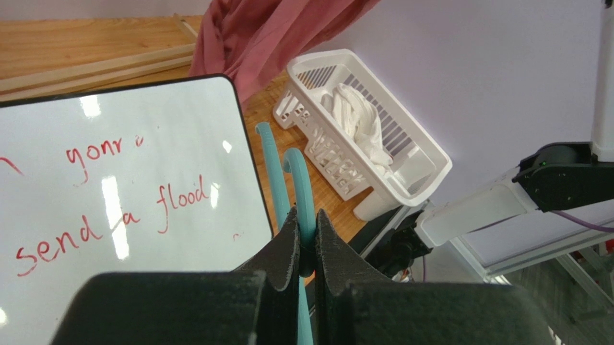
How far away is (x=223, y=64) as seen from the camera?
574 mm

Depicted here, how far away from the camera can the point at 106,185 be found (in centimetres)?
35.5

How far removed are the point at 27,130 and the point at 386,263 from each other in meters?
0.59

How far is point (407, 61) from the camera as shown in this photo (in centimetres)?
79.5

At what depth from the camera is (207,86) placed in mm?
448

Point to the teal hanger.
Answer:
(304, 186)

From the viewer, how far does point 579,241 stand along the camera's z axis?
69.0 cm

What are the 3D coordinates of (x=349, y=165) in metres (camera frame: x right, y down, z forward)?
(0.081, -0.022, 0.657)

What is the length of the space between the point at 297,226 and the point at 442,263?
2.550ft

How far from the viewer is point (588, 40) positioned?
576 millimetres

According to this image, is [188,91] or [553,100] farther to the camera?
[553,100]

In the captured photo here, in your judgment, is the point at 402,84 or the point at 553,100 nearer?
the point at 553,100

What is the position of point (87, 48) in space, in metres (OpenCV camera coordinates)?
(-0.440, -0.250, 0.605)

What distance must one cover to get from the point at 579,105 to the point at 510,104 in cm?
11.9

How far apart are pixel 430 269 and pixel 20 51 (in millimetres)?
936

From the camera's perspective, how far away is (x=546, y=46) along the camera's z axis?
615 mm

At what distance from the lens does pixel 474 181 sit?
2.655 feet

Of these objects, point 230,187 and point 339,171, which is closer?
point 230,187
